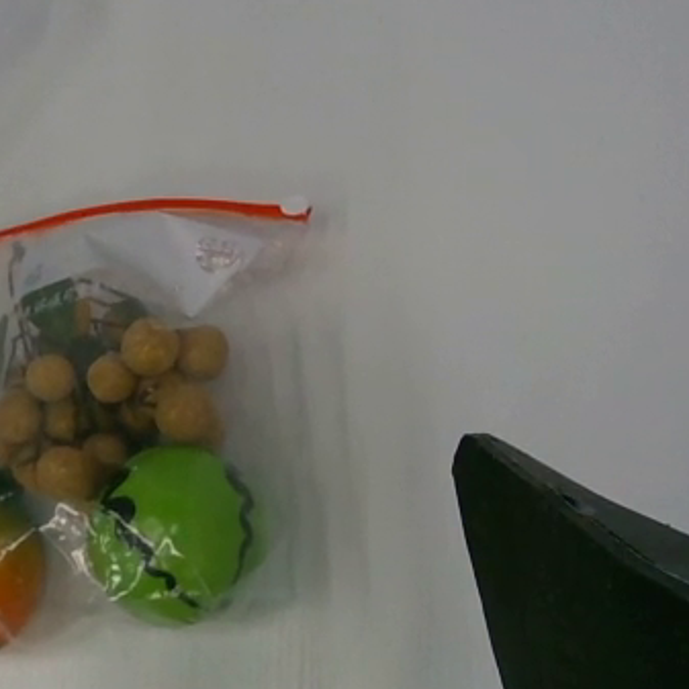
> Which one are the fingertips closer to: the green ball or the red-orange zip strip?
The green ball.
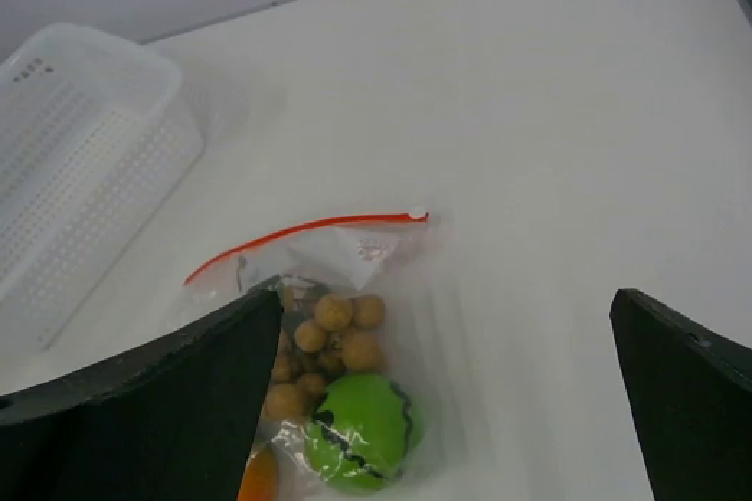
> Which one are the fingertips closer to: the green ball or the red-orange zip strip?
The green ball.
